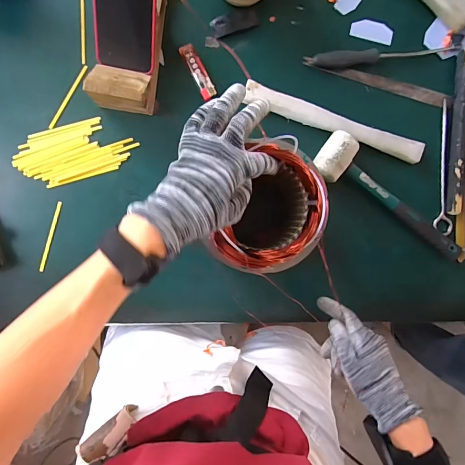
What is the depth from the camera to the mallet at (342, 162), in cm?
53.4
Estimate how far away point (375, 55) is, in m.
0.523
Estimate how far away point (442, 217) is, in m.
0.555
